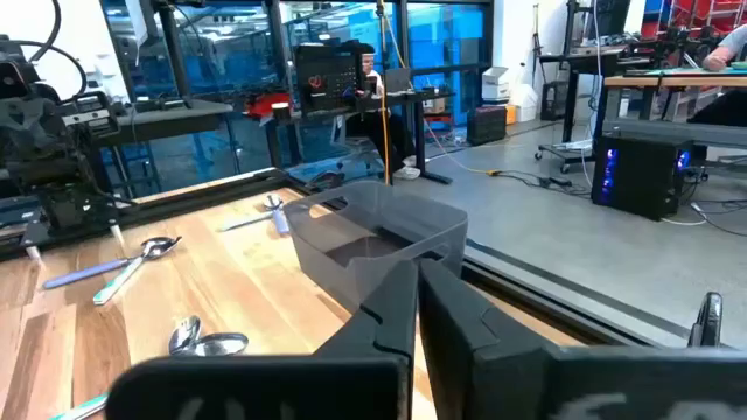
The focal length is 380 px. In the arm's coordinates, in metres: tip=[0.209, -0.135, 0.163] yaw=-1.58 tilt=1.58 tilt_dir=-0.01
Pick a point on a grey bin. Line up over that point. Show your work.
Grey bin: at (392, 226)
Spot straight below the gripper: below the image
Offset right in the image: about -0.005 m
Offset up in the image: about 0.371 m
Image right, in the arm's axes = (cos(yaw), sin(yaw)) = (cos(-1.58), sin(-1.58)) = (-0.009, -1.000)
Image up, in the arm's axes = (-sin(yaw), cos(yaw)) = (1.000, -0.009)
Move = offset right * image right + offset up * image up = -0.005 * (-0.009, -1.000) + 0.371 * (1.000, -0.009) = (0.371, 0.002) m
New position = tip + move = (0.209, -0.135) + (0.371, 0.002) = (0.580, -0.133) m
Distance to move = sqrt(0.371^2 + 0.002^2) = 0.371 m
Lined up before the move (within 0.02 m)? 0.371 >= 0.02, so no
